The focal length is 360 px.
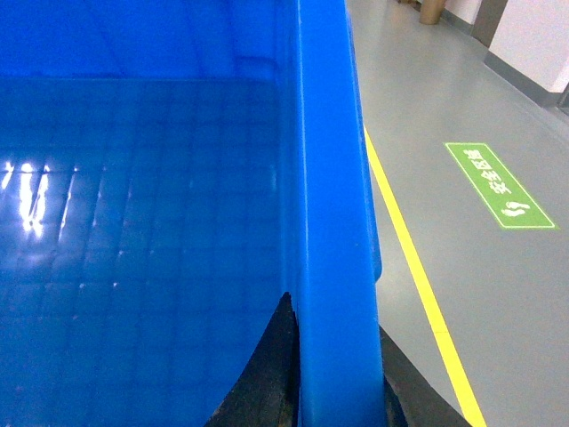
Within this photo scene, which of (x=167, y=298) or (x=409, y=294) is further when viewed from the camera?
(x=409, y=294)

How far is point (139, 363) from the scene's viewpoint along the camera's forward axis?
0.690 ft

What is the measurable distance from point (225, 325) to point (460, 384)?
3.734 ft

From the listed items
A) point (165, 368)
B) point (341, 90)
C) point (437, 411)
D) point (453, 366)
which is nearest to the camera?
point (437, 411)

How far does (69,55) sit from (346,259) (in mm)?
297

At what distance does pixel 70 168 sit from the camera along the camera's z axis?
0.858ft

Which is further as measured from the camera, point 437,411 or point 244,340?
point 244,340

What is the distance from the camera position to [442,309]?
1292 mm

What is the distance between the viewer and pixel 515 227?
1616mm

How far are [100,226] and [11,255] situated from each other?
0.059 metres

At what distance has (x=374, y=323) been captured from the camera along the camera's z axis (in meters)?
0.070

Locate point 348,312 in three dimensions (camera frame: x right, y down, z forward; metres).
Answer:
(0.011, 0.018, 0.071)

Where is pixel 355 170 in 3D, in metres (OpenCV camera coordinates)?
(0.014, -0.011, 0.081)

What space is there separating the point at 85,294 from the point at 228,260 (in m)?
0.092

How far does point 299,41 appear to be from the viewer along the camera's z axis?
0.312ft

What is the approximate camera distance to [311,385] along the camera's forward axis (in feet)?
0.219

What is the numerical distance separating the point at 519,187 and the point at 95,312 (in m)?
2.082

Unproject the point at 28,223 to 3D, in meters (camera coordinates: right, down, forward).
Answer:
(-0.182, 0.002, 0.245)

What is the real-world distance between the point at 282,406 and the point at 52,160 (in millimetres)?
279

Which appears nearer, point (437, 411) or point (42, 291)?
point (437, 411)

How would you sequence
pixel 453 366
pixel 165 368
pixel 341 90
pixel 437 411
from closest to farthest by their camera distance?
pixel 437 411, pixel 341 90, pixel 165 368, pixel 453 366

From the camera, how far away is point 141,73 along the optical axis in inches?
11.12

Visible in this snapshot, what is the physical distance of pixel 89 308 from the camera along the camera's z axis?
0.222 meters
